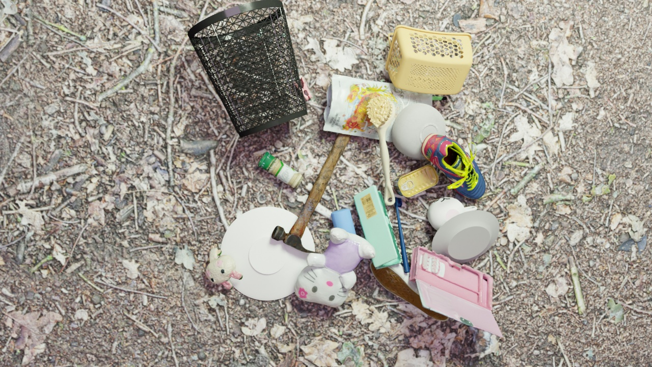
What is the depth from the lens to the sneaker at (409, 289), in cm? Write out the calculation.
Edge pixels: (370, 264), (446, 319)
Actual span across the line of sight ≈ 23.1 cm
Span in pixels = √((446 − 370)² + (319 − 264)²) = 94 px
Focal length ≈ 470 px
Distance = focal length × actual span / span in pixels = 470 × 23.1 / 94 = 115.5 cm
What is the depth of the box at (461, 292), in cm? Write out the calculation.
Edge pixels: (413, 248), (502, 336)
Actual span across the line of sight ≈ 29.5 cm
Span in pixels = √((502 − 413)² + (336 − 248)²) = 125 px
Distance = focal length × actual span / span in pixels = 470 × 29.5 / 125 = 110.9 cm
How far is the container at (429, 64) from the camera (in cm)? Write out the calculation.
Edge pixels: (386, 61), (472, 60)
Actual span across the line of sight ≈ 20.7 cm
Span in pixels = √((472 − 386)² + (61 − 60)²) = 86 px
Distance = focal length × actual span / span in pixels = 470 × 20.7 / 86 = 113.1 cm
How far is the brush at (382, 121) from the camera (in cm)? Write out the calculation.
Edge pixels: (385, 95), (385, 204)
Actual span across the line of sight ≈ 25.7 cm
Span in pixels = 204 − 95 = 109 px
Distance = focal length × actual span / span in pixels = 470 × 25.7 / 109 = 110.8 cm
